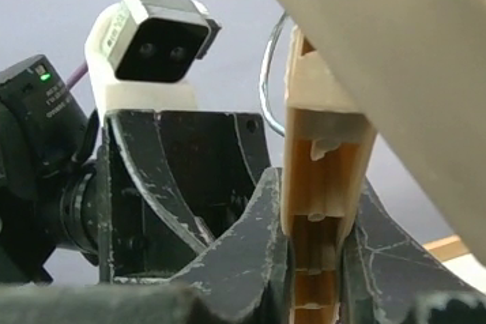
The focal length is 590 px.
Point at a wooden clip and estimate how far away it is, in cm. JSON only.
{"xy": [330, 134], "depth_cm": 9.3}
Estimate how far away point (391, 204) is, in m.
0.769
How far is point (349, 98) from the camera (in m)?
0.086
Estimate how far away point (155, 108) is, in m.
0.296
